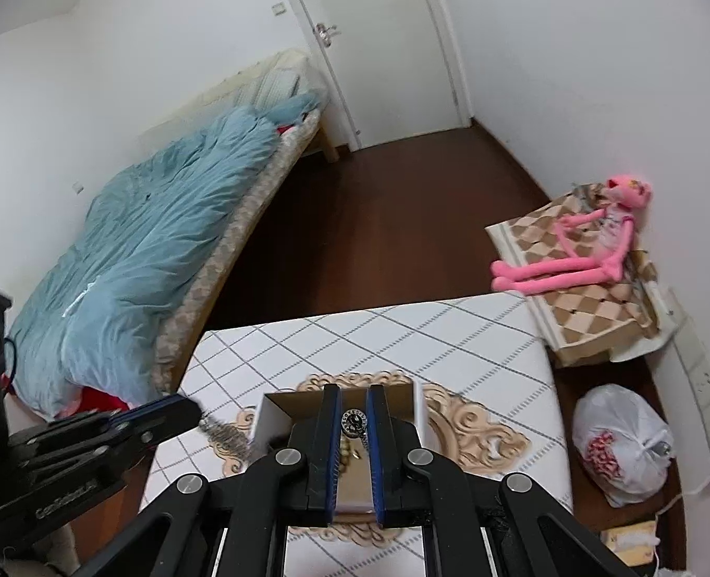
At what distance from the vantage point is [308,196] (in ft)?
6.387

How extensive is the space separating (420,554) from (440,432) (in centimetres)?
13.6

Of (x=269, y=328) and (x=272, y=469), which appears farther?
(x=269, y=328)

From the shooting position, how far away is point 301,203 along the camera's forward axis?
1903 mm

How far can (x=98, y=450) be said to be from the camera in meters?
0.090

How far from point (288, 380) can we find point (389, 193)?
1415mm

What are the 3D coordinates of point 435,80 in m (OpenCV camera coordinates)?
(0.560, -1.474, 1.863)

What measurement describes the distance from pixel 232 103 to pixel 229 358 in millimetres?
2103

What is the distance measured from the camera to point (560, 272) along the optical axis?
666 millimetres

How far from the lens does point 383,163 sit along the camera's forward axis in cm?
198.7

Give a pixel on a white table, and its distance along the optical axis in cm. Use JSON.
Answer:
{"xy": [407, 333], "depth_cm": 42.6}

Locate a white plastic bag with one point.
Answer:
(621, 442)

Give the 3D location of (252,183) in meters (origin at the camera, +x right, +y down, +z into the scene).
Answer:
(-0.366, -0.382, 1.078)

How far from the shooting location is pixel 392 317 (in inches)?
17.88

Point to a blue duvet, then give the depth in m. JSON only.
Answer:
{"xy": [157, 249], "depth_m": 0.665}

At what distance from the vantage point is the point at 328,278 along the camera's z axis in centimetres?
130.0

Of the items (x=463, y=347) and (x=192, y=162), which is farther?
(x=192, y=162)

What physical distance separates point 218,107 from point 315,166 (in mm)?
894

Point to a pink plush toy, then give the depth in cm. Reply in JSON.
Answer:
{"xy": [579, 260], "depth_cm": 64.7}

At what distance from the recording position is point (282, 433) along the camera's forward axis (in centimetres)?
35.1

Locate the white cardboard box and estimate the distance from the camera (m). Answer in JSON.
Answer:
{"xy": [420, 406], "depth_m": 0.273}

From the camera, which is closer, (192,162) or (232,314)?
(232,314)
